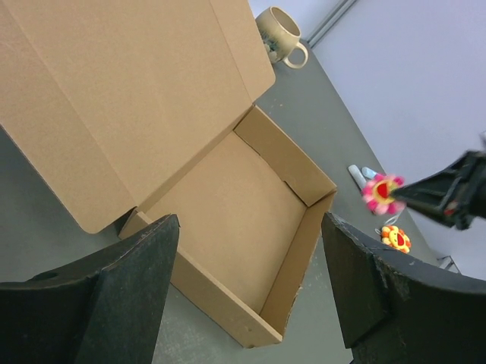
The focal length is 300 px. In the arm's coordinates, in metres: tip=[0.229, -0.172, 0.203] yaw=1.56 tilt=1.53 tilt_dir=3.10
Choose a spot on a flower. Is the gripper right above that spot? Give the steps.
Flower: pixel (382, 193)
Spot straight below the gripper: (134, 304)
Error right in the image ≈ 0.320 m
Error up in the image ≈ 0.199 m
Image right, in the arm's axes = (cos(yaw), sin(yaw)) = (cos(1.56), sin(1.56)) = (0.011, 1.000)
Image up, in the arm's axes = (-sin(yaw), cos(yaw)) = (-1.000, 0.011)
Move = error right × image right + error up × image up = 0.320 × (0.011, 1.000) + 0.199 × (-1.000, 0.011) = (-0.195, 0.322) m
New position = tip + move = (0.229, -0.172) + (-0.195, 0.322) = (0.034, 0.150) m
Length of the move = √((-0.195)² + 0.322²) = 0.376 m
Lined up (within 0.02 m)? 0.376 ≥ 0.02, so no
